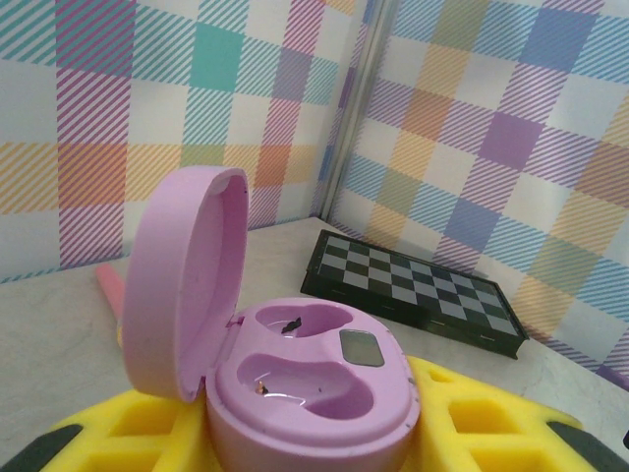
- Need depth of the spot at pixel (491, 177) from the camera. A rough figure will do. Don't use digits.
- seventy-five centimetres
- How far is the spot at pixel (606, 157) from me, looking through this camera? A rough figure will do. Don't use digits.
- sixty-four centimetres
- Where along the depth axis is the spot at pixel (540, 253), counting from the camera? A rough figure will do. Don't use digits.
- seventy-two centimetres
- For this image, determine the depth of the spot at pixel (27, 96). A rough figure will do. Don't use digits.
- forty-two centimetres
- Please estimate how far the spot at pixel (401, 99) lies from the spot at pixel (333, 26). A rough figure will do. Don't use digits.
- twenty-one centimetres
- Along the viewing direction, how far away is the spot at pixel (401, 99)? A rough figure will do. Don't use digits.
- eighty-three centimetres
